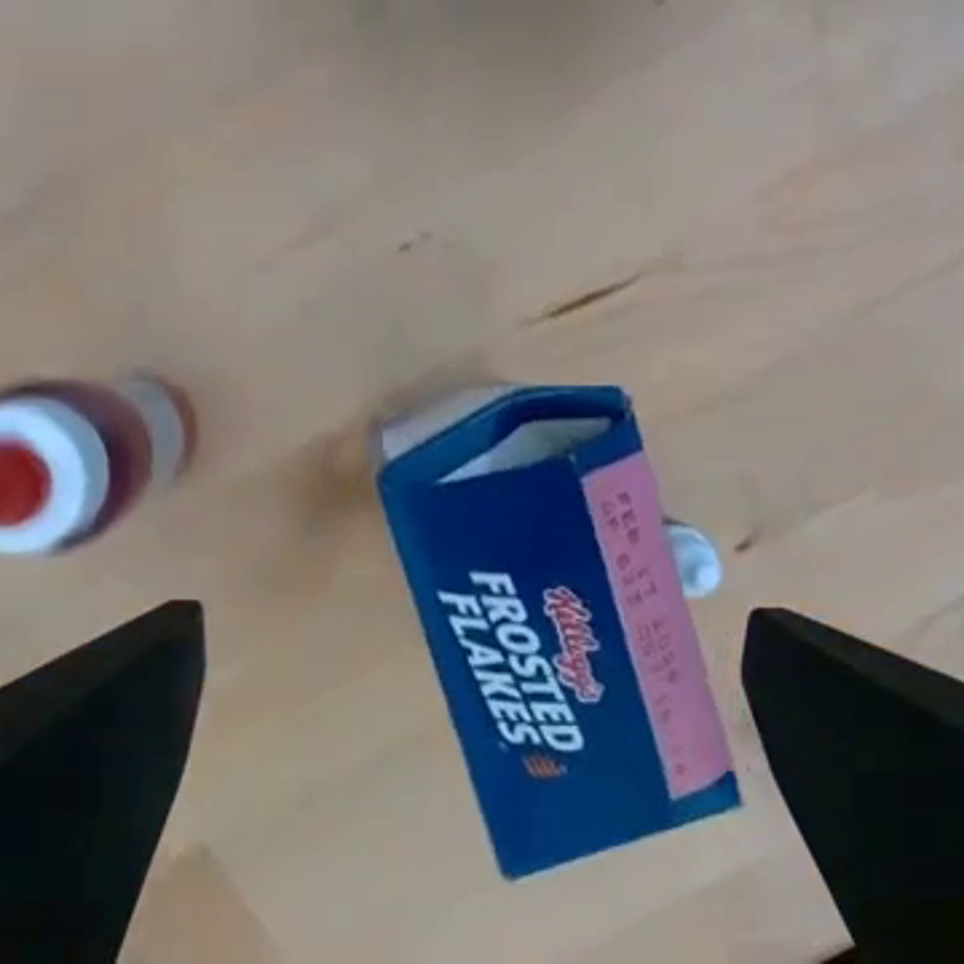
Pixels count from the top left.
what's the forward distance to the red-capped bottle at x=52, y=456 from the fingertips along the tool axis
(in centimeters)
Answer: The red-capped bottle at x=52, y=456 is 4.9 cm ahead.
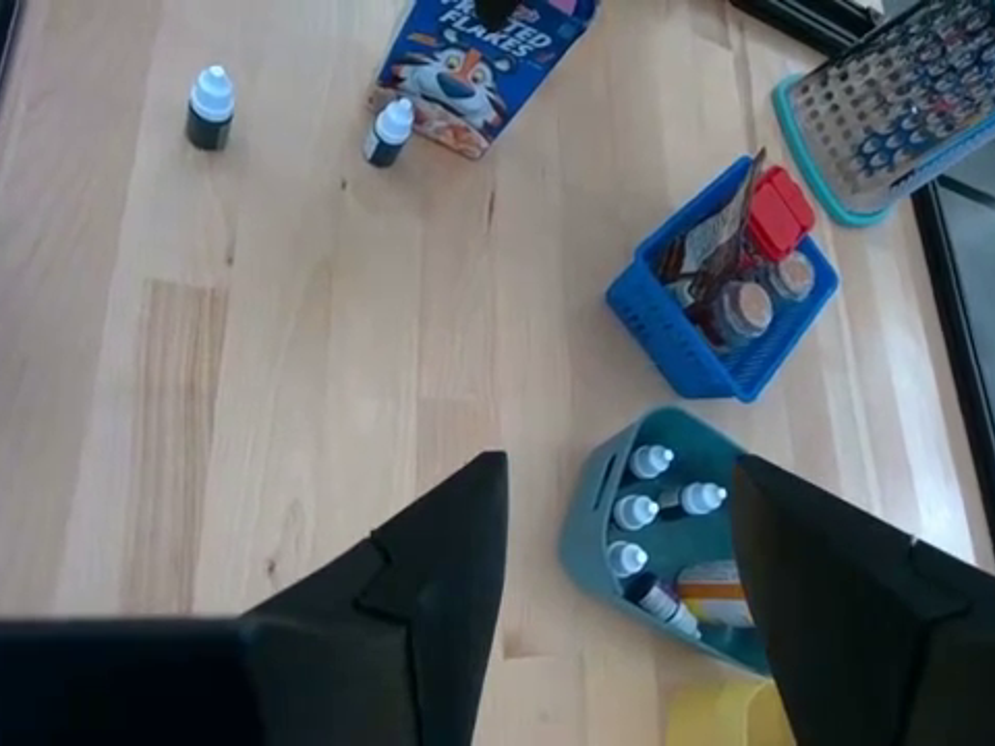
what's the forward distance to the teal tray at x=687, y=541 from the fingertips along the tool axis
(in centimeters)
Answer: The teal tray at x=687, y=541 is 25.3 cm ahead.
